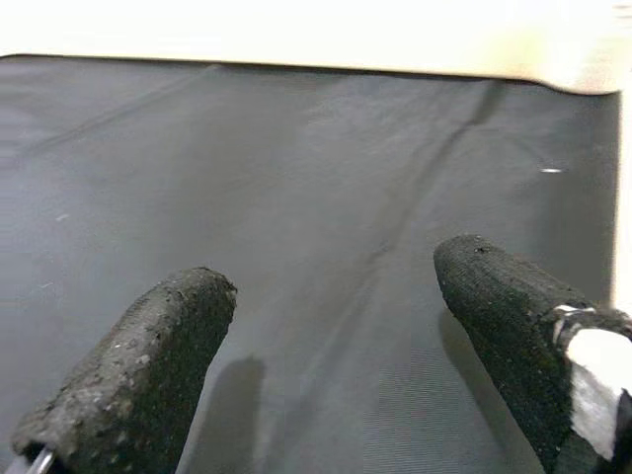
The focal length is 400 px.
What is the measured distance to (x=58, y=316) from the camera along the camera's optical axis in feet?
0.50

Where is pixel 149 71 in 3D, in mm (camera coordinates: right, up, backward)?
(-124, 120, -291)

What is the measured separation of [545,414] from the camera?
6.8 centimetres

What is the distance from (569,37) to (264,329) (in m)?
0.22

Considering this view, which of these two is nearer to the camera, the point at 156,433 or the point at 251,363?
the point at 156,433

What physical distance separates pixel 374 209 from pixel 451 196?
35 millimetres

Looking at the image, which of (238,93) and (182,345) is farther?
(238,93)

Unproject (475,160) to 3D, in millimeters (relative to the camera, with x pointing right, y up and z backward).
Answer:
(73, 37, -194)

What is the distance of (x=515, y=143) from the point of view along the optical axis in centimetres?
20.0

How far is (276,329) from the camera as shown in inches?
5.61

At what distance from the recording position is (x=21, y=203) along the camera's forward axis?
0.20 metres

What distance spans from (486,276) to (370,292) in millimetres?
71

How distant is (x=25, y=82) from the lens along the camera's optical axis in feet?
0.96

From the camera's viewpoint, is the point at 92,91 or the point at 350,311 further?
the point at 92,91

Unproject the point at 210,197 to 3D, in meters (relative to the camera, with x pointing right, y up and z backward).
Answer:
(-0.053, 0.019, -0.193)

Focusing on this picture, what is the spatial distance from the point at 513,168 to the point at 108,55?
0.31m

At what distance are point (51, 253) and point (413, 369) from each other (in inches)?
6.16

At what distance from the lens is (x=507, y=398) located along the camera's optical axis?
78mm

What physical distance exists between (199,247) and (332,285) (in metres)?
0.06

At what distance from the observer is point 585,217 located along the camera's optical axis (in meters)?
0.16

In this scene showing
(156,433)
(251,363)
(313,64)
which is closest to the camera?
(156,433)

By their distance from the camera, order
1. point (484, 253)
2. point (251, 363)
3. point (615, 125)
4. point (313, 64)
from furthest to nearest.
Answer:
point (313, 64), point (615, 125), point (251, 363), point (484, 253)

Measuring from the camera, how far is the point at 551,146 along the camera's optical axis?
0.647ft
